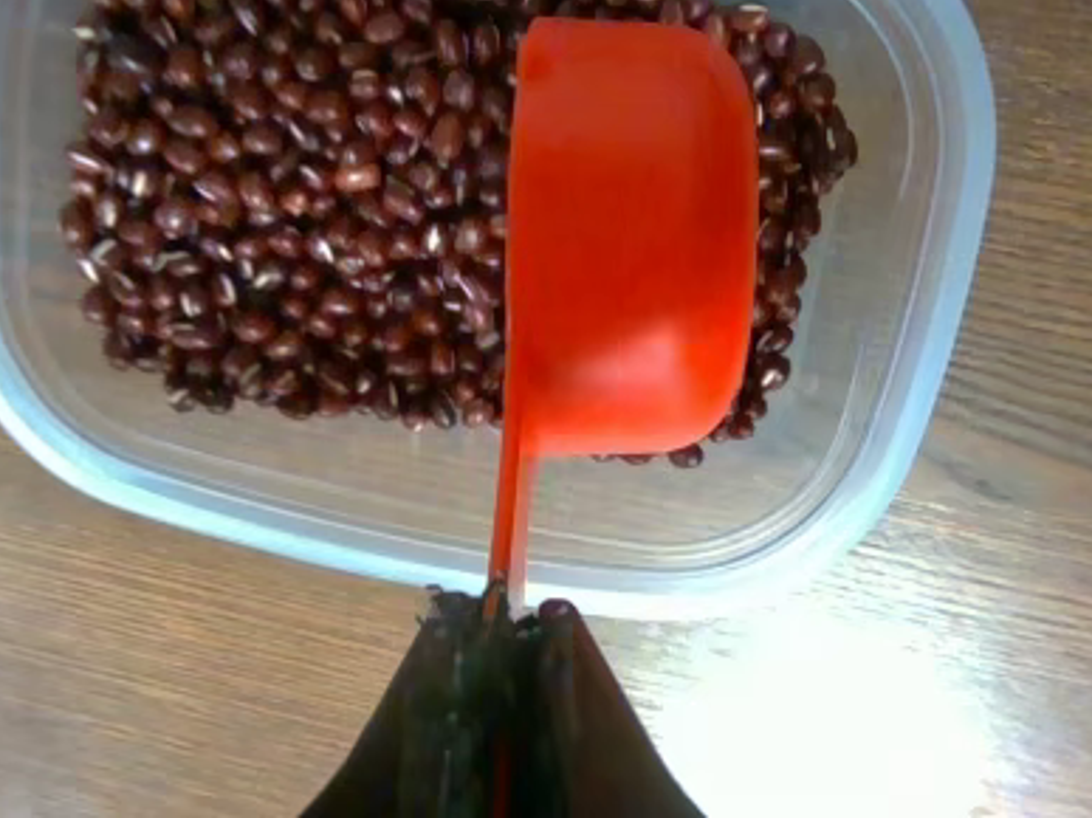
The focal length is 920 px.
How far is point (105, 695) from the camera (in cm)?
25.4
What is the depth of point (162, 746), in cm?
25.6
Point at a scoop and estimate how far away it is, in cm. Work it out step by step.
Location: (630, 150)
Edge pixels: (507, 310), (750, 322)
Apparent size = √((750 − 507)² + (322 − 310)²) = 243 px
Actual size ≈ 3.0 cm
Depth = focal length × actual size ÷ apparent size = 920 × 3.0 ÷ 243 = 11.4 cm
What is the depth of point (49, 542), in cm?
24.6
